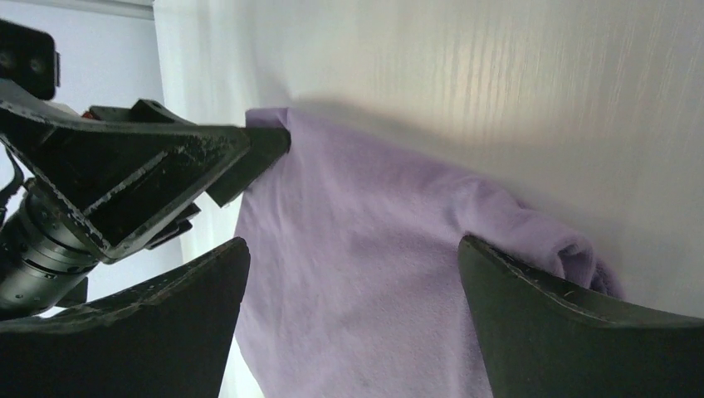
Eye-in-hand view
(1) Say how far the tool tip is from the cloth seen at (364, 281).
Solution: about 0.056 meters
